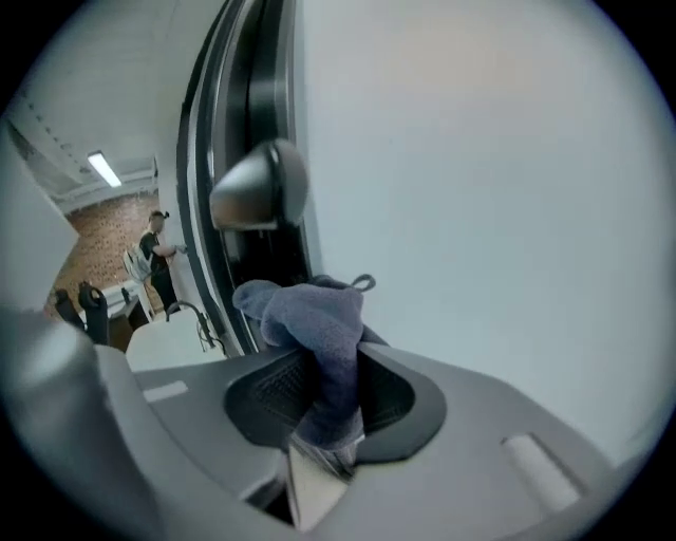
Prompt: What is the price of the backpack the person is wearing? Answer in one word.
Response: Unknown

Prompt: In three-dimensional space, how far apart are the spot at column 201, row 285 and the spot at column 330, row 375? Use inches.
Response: Around 71.1 in.

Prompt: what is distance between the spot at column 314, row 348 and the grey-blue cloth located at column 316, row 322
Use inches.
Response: Around 0.6 in.

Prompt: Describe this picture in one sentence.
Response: A gripper holds a grey-blue cloth next to a white surface with a dark edge and a rounded handle or knob, while a person wearing a cap and a backpack stands in the room behind.

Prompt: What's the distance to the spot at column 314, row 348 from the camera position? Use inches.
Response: Around 3.2 in.

